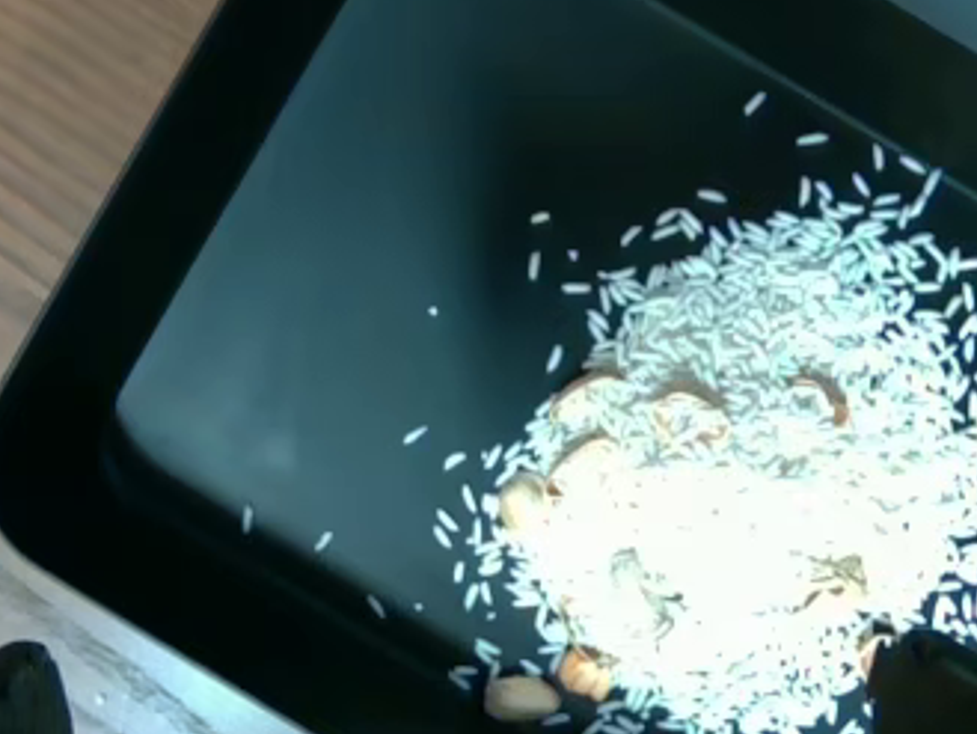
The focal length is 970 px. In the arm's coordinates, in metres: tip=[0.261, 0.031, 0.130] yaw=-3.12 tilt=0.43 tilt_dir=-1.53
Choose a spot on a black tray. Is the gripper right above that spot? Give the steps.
Black tray: at (568, 1)
Going straight down, the gripper lands at: (465, 473)
Error right in the picture: about 0.023 m
Error up in the picture: about 0.112 m
Picture right, in the arm's axes = (cos(yaw), sin(yaw)) = (cos(-3.12), sin(-3.12)) = (-1.000, -0.022)
Picture up, in the arm's axes = (-sin(yaw), cos(yaw)) = (0.022, -1.000)
Move = error right * picture right + error up * picture up = 0.023 * (-1.000, -0.022) + 0.112 * (0.022, -1.000) = (-0.021, -0.113) m
Target = tip + move = (0.261, 0.031) + (-0.021, -0.113) = (0.240, -0.082) m
Length of the move = sqrt((-0.021)^2 + (-0.113)^2) = 0.115 m
Lined up (within 0.02 m)? 0.115 >= 0.02, so no
